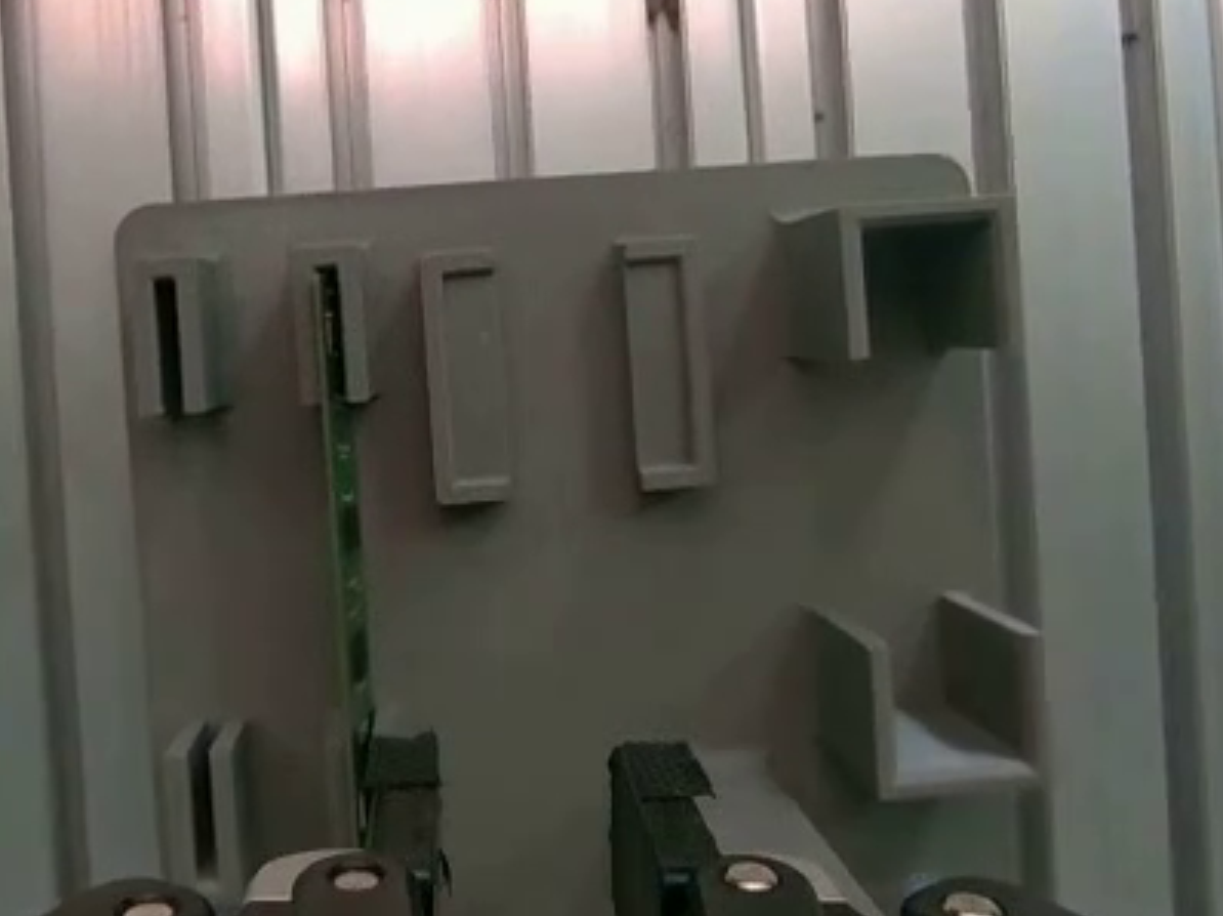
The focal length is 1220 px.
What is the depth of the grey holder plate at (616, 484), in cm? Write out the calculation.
Real span ≈ 20.4 cm
Edges: (149, 638), (995, 583)
Span in the image = √((995 - 149)² + (638 - 583)²) = 848 px
Depth = focal length × real span / span in the image = 1220 × 20.4 / 848 = 29.3 cm
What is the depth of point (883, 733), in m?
0.255
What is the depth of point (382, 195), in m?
0.290
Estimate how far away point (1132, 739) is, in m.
0.300
